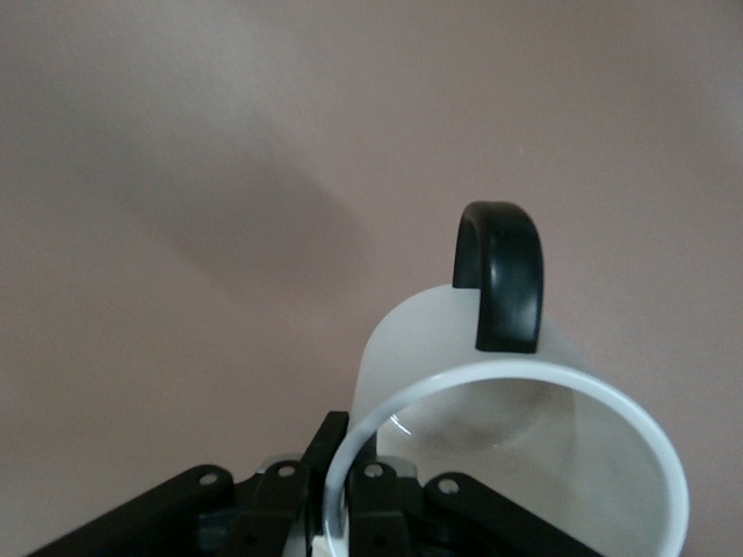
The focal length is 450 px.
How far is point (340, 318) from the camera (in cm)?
38.2
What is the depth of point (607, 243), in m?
0.38
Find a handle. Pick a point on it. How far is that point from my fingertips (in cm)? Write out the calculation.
Where the fingertips would meet: at (347, 453), depth ≈ 16.4 cm
Handle: at (499, 273), depth ≈ 11.0 cm
Forward = object depth − fingertip depth = 11.0 − 16.4 = -5.4 cm
Right of the fingertips ≈ 4.1 cm
Down from the fingertips ≈ -6.5 cm
Distance = √(forward² + right² + down²) = √((-5.4)² + 4.1² + (-6.5)²) = 9.4 cm
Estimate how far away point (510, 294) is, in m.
0.11
